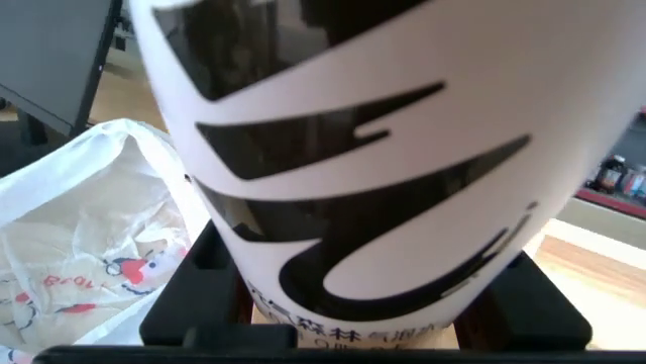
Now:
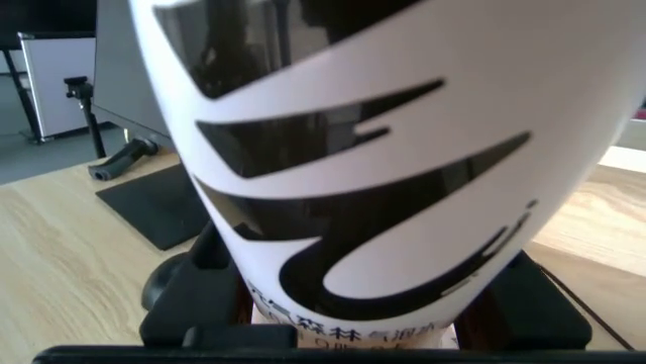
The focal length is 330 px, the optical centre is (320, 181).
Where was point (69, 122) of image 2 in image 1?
out of view
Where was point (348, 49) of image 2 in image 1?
moved
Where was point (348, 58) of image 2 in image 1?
moved
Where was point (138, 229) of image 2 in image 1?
out of view
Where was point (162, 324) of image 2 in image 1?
on the gripper
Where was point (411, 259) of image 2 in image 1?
moved
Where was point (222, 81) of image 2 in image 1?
on the gripper
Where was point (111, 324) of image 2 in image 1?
out of view
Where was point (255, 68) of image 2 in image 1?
on the gripper
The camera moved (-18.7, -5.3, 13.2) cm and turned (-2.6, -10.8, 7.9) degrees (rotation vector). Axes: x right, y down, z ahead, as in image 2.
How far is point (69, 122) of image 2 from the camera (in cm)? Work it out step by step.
Match in image 1: out of view, so can't triangulate
Depth: about 87.6 cm
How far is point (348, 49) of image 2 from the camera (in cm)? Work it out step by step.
Match in image 1: it moved, so can't triangulate
Depth: about 3.7 cm
